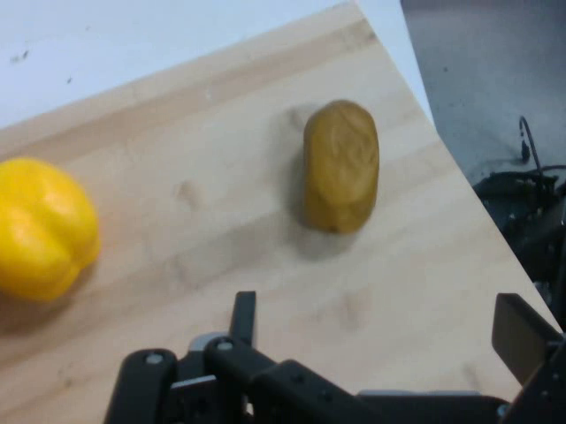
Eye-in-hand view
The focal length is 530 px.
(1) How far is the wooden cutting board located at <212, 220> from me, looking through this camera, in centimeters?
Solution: 37.0 cm
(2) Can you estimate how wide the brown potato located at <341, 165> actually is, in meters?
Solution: 0.046 m
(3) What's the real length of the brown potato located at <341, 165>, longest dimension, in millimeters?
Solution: 89 mm
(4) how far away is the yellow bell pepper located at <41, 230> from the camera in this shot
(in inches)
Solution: 11.6 in
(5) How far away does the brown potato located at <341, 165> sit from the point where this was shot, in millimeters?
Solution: 327 mm
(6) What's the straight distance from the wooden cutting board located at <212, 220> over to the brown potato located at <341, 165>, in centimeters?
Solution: 10.1 cm
